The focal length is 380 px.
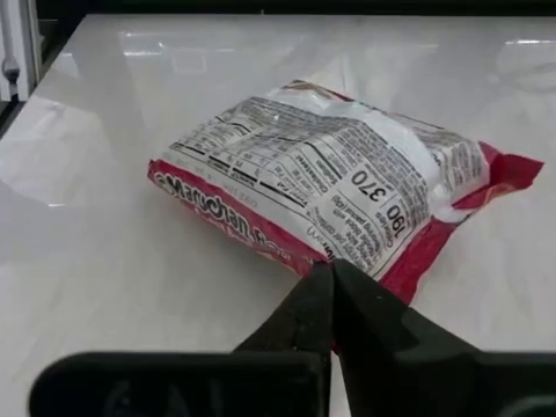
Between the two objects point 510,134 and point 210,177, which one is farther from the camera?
point 510,134

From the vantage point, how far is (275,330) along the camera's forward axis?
0.211 feet

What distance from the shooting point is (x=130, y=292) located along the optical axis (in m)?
0.165

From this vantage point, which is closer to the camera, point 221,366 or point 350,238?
point 221,366

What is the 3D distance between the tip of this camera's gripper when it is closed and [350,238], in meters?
0.013

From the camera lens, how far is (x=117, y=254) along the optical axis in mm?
176

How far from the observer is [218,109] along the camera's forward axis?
0.239 meters

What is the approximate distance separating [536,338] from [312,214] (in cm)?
11.5

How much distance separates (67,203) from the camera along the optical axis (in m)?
0.195

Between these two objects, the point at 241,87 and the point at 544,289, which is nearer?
the point at 544,289

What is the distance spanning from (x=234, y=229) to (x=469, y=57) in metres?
0.242

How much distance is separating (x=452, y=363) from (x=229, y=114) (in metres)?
0.140

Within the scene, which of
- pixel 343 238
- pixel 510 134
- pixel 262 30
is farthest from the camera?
pixel 262 30

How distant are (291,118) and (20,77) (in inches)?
8.33

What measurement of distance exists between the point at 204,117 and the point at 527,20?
0.283 metres

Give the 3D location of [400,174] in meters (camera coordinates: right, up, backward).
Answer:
(0.040, 0.011, -0.122)

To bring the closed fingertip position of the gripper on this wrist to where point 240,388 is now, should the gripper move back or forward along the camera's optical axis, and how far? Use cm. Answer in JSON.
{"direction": "back", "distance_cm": 7.4}

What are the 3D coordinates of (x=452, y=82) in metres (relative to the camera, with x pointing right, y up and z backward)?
(0.121, 0.087, -0.254)

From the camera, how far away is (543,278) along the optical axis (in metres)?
0.166

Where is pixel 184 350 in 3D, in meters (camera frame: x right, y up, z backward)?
(-0.038, -0.058, -0.154)

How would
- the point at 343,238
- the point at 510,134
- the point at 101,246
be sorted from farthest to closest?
1. the point at 510,134
2. the point at 101,246
3. the point at 343,238

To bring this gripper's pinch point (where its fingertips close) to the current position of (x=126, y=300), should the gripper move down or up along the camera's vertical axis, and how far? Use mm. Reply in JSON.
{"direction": "down", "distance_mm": 21}

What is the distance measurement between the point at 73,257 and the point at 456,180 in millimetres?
168

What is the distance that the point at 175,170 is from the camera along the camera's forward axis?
14.4cm

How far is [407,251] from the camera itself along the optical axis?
0.397ft

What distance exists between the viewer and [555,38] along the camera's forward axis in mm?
286

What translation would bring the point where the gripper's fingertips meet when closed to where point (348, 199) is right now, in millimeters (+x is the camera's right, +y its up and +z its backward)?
(7, 21, -9)
